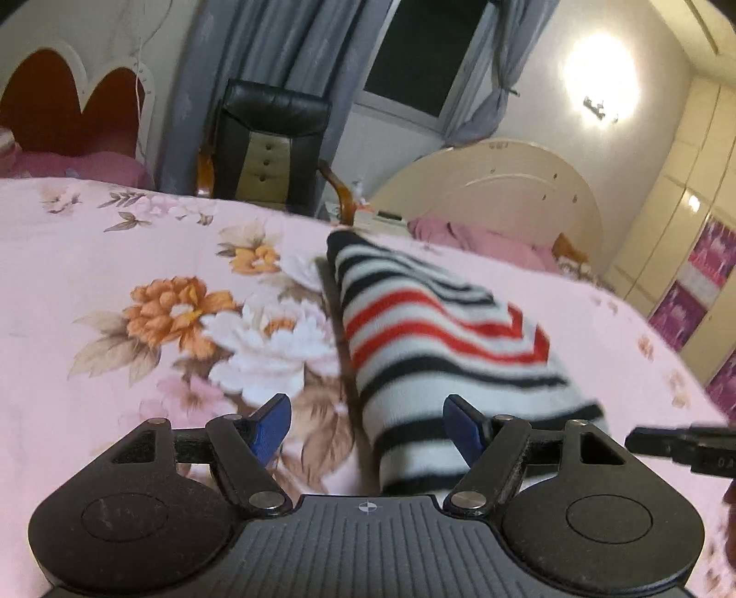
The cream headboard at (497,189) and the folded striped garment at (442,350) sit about 185.2 centimeters from each other.
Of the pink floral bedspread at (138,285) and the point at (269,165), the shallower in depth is the pink floral bedspread at (138,285).
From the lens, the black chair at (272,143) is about 117.9 centimeters away.
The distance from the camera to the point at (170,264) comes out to 29.6 centimeters.
